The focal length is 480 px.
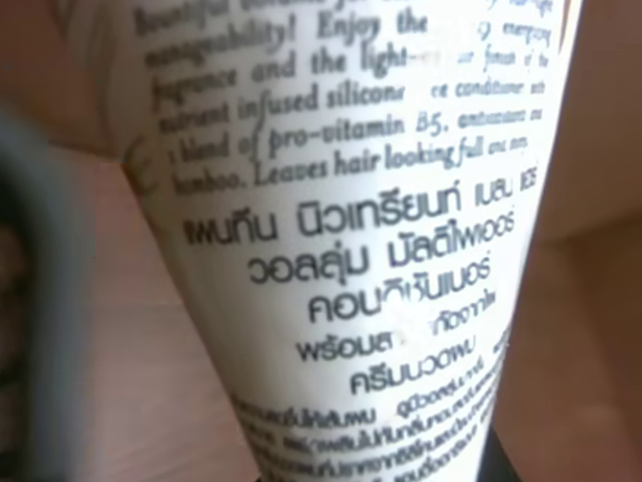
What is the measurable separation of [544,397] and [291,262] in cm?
89.1

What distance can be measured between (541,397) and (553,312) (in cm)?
20.7

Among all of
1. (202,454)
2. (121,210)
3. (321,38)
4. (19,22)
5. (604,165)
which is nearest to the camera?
(321,38)

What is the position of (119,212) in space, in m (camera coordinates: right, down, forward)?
(-0.203, -0.029, 0.514)

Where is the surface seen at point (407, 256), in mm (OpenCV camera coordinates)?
(10, 2, 56)

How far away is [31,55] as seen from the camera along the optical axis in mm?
423

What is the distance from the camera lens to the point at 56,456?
407mm

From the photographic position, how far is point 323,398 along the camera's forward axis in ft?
0.192

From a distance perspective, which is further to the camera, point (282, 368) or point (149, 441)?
point (149, 441)

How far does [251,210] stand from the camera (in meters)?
0.057

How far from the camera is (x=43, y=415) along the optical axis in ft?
1.353

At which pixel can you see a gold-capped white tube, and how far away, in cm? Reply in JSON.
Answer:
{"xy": [365, 240], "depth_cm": 5.5}

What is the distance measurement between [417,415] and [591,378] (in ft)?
3.450

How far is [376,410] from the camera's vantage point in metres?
0.058

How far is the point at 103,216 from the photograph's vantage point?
50.2cm

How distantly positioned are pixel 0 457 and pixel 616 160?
0.876m

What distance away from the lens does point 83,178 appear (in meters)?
0.506

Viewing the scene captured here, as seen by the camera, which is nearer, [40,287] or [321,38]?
[321,38]
